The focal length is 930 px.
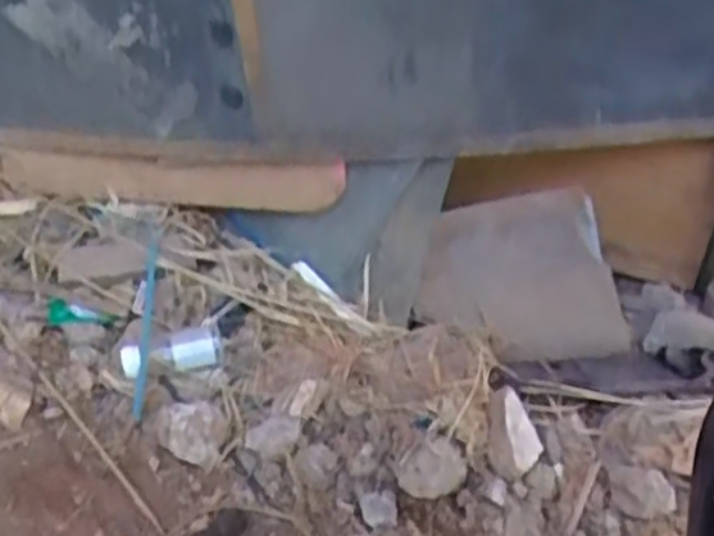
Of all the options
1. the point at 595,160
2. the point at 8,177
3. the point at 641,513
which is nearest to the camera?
the point at 641,513

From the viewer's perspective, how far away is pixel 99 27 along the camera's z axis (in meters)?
0.977

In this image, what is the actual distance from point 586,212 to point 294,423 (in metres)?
0.355

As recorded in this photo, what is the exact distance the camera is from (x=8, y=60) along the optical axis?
107.3 centimetres

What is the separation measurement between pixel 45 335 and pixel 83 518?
0.732 ft

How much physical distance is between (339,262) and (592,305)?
0.275 metres

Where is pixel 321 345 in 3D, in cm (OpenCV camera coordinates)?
(-3.6, 7.8, 93.6)

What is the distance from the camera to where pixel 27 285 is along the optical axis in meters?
0.991

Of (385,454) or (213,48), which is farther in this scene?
(213,48)

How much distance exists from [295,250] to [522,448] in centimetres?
34.8

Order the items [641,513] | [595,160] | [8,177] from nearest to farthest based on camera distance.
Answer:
[641,513] → [595,160] → [8,177]

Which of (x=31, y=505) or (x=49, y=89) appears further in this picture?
(x=49, y=89)

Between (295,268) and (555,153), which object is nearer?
(555,153)

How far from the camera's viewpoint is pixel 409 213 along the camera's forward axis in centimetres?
94.5

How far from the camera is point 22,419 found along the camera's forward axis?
886 millimetres

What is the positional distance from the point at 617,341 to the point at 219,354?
438 millimetres

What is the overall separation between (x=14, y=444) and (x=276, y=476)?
0.249 m

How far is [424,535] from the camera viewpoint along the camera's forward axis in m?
0.813

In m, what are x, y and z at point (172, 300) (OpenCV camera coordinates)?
(-0.194, 0.034, 0.978)

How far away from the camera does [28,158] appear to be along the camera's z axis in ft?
3.713

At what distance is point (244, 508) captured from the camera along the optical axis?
81.6 centimetres

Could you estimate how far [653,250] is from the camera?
99.2 centimetres

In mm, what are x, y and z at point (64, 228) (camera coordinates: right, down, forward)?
(-329, -44, 1052)
